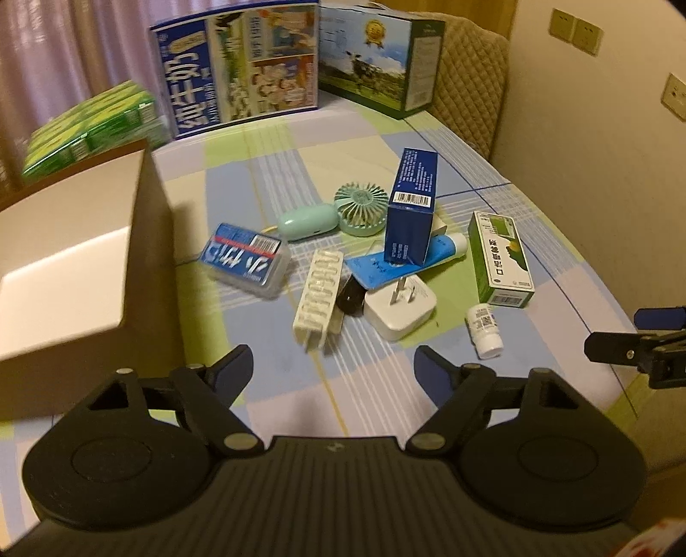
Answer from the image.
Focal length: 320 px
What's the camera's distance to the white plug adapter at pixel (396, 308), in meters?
0.278
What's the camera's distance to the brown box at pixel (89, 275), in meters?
0.314
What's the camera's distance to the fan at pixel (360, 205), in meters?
0.350
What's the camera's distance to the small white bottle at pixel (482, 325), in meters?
0.269
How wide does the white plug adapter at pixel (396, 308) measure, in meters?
0.064
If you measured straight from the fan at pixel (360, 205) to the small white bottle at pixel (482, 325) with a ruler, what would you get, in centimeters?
18.2
